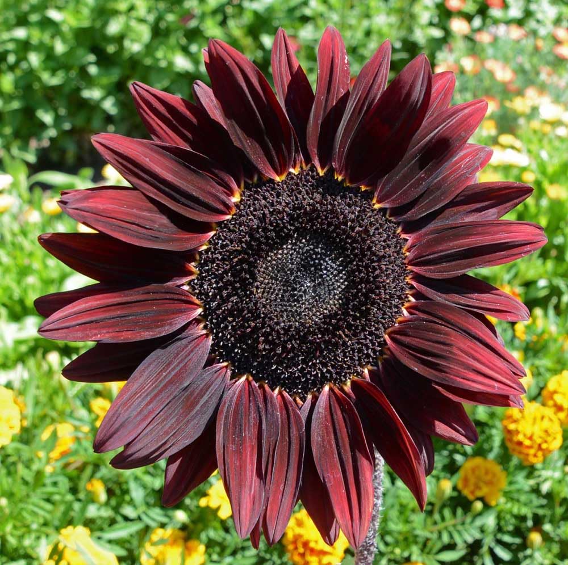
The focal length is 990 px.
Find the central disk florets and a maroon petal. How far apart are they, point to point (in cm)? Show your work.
Central disk florets: pixel (302, 283), depth ~ 32.2 cm
Maroon petal: pixel (123, 316), depth ~ 30.0 cm
Gap in the image plane ~ 5.6 cm
Depth gap = 32.2 - 30.0 = 2.2 cm
Total distance = sqrt(gap in the image plane**2 + depth gap**2) = sqrt(5.6**2 + 2.2**2) = 6.0 cm
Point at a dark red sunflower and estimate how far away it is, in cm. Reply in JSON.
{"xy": [295, 282], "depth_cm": 32.1}
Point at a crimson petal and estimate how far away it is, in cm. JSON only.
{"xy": [343, 462], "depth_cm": 30.3}
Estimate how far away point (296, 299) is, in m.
0.319
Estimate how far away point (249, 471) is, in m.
0.300
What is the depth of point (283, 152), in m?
0.320
